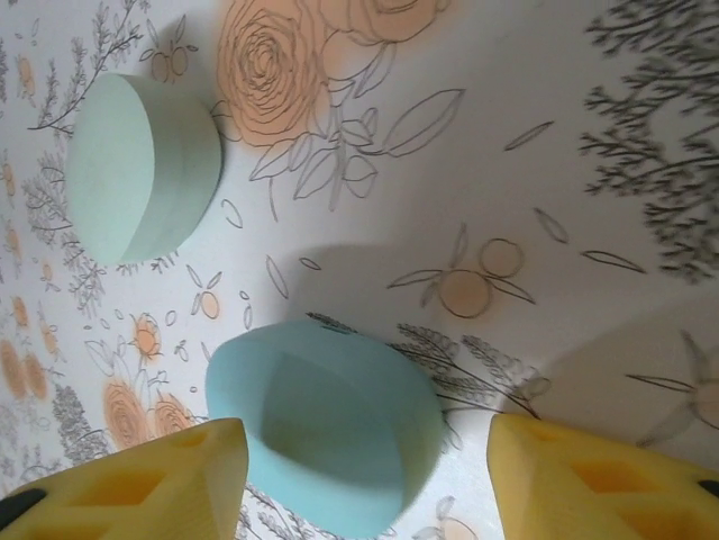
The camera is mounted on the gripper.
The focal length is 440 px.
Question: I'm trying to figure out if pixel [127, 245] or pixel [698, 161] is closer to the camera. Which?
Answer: Pixel [698, 161]

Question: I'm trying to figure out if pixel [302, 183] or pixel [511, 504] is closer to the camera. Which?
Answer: Pixel [511, 504]

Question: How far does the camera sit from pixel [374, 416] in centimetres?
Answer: 8.1 centimetres

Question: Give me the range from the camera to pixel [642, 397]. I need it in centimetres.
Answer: 7.7 centimetres

